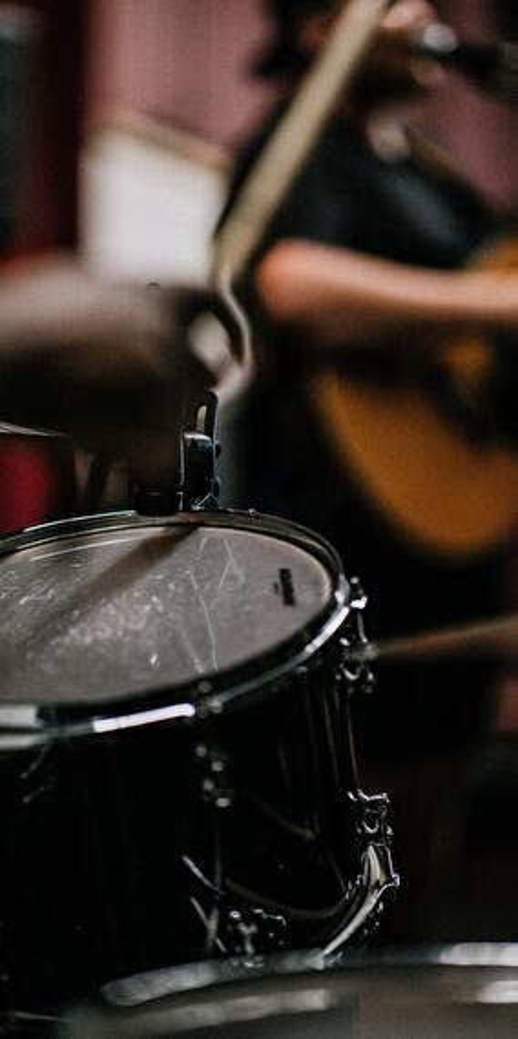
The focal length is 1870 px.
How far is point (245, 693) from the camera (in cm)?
98.1
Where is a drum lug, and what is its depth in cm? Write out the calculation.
Pixel: (356, 646)
Edges: (354, 578), (354, 691)
Size in pixels = 691 - 578 = 113 px
Physical size ≈ 6.5 cm
Distance = focal length · physical size / size in pixels = 1870 · 6.5 / 113 = 107.6 cm
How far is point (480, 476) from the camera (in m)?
2.25
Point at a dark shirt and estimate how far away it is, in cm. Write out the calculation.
Pixel: (294, 434)
Edges: (338, 123), (404, 746)
Size in pixels = √((404 - 338)² + (746 - 123)²) = 626 px
Physical size ≈ 65.4 cm
Distance = focal length · physical size / size in pixels = 1870 · 65.4 / 626 = 195.4 cm
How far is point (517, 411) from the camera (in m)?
2.21
